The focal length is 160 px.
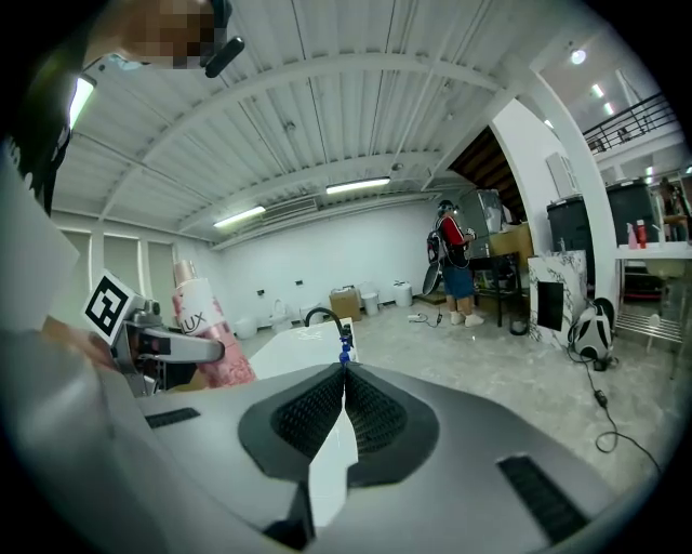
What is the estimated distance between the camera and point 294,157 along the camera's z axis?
2047mm

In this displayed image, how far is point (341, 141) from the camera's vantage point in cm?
194.0

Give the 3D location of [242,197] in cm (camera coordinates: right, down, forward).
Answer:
(-180.8, -139.7, 239.1)

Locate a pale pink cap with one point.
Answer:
(184, 269)

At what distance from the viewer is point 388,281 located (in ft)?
13.055

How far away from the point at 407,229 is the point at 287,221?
2931mm

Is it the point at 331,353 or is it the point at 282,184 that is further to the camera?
the point at 282,184

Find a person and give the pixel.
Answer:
[454, 272]

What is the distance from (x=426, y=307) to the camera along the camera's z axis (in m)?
3.036

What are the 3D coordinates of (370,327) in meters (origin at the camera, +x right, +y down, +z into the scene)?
(0.402, 0.852, 2.740)

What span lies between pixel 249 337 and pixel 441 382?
3.953 m

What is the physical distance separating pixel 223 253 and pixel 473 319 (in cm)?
558.0

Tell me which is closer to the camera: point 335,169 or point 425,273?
point 335,169

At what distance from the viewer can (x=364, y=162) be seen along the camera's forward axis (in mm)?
2372

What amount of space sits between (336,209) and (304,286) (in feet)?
6.488

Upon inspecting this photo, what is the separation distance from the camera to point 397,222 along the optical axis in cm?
395.2

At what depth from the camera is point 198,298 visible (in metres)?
0.169

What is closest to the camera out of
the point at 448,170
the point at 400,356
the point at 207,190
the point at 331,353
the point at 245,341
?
the point at 331,353

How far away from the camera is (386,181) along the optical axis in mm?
2651
